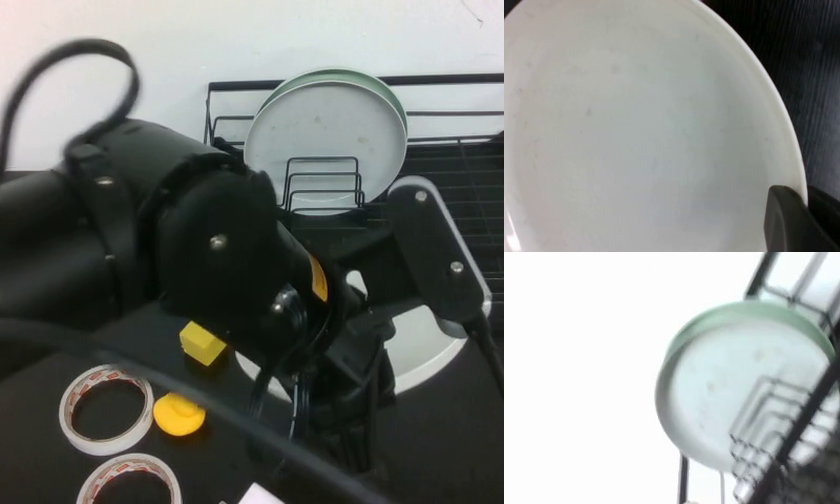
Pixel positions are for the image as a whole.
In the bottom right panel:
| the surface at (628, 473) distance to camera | 83.3 cm |
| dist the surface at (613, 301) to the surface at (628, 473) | 26.5 cm |
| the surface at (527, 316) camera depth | 70.5 cm |
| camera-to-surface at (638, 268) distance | 66.8 cm |
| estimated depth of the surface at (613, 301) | 69.1 cm |
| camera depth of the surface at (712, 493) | 84.9 cm |
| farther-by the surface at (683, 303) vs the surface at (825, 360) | 13.0 cm |
